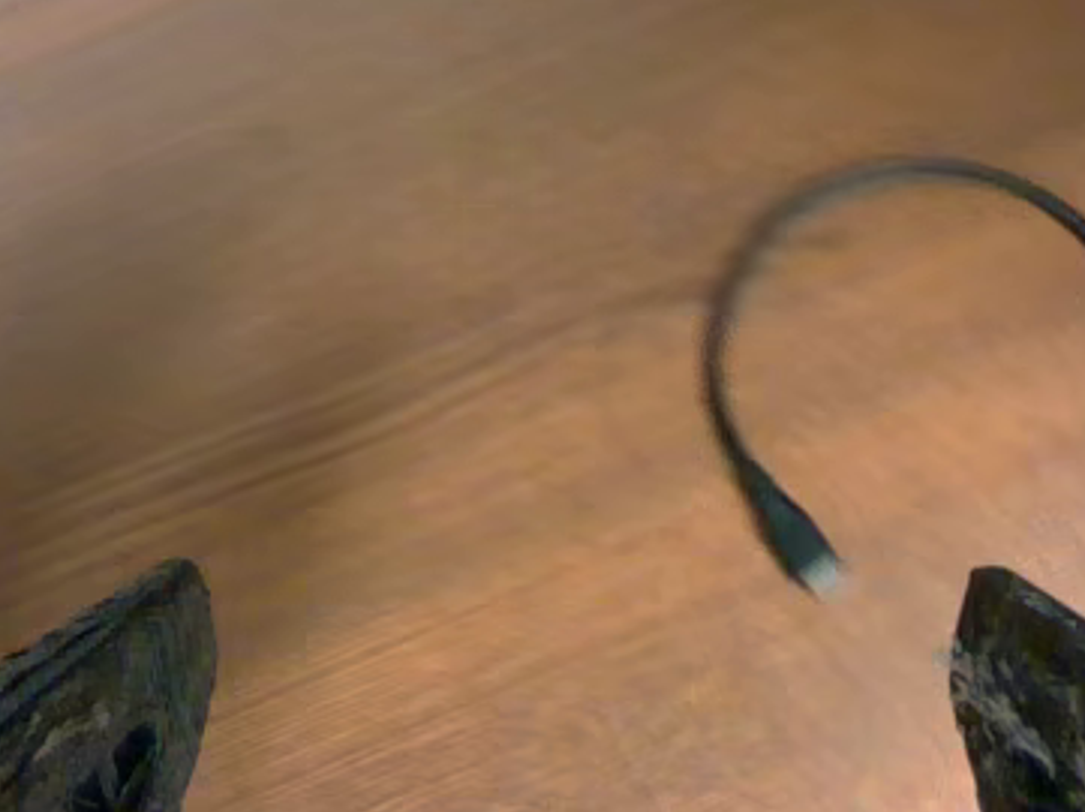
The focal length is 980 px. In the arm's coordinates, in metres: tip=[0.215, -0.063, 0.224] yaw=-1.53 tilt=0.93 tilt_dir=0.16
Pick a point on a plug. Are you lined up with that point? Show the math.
Plug: pixel (797, 548)
Going straight down, the gripper lands at: (711, 747)
Gap right in the picture ~ 0.032 m
Gap up in the picture ~ 0.059 m
Picture right, in the arm's axes = (cos(yaw), sin(yaw)) = (cos(-1.53), sin(-1.53)) = (0.041, -0.999)
Picture up, in the arm's axes = (-sin(yaw), cos(yaw)) = (0.999, 0.041)
Move = gap right * picture right + gap up * picture up = 0.032 * (0.041, -0.999) + 0.059 * (0.999, 0.041) = (0.060, -0.030) m
New position = tip + move = (0.215, -0.063) + (0.060, -0.030) = (0.275, -0.093) m
Distance to move = sqrt(0.060**2 + (-0.030)**2) = 0.067 m
Lined up (within 0.02 m)? 0.067 >= 0.02, so no
